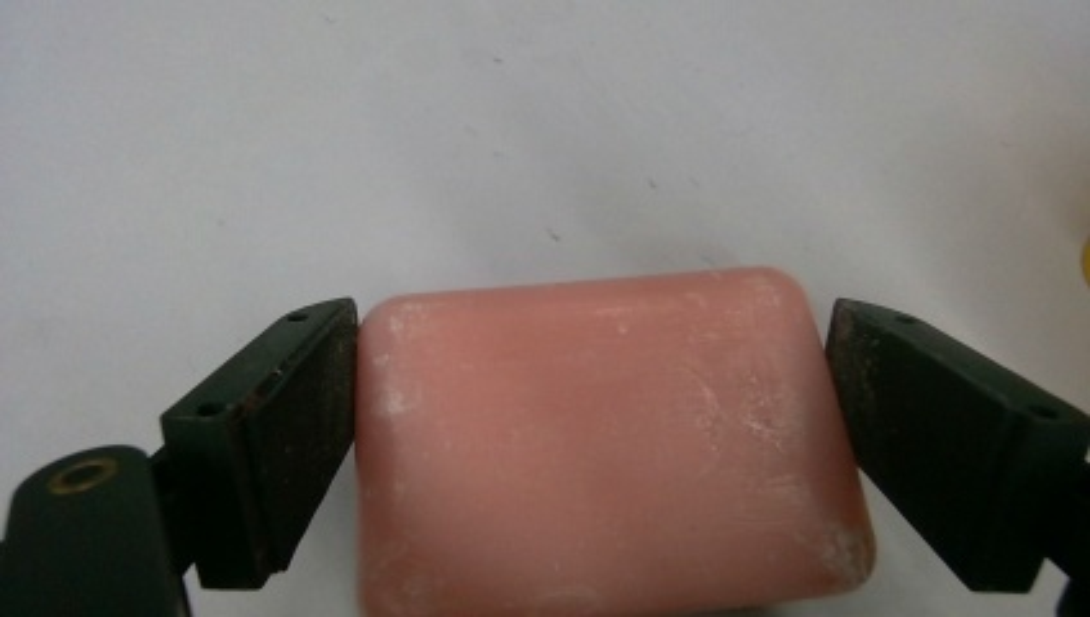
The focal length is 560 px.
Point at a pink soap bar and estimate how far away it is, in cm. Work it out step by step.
Pixel: (602, 451)
Edge pixels: (361, 468), (843, 431)
Apparent size = sqrt((843 - 361)^2 + (468 - 431)^2) = 483 px
True size ≈ 6.8 cm
Distance = focal length * true size / apparent size = 560 * 6.8 / 483 = 7.9 cm
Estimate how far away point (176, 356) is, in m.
0.116
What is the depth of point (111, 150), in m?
0.134
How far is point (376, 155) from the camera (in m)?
0.134
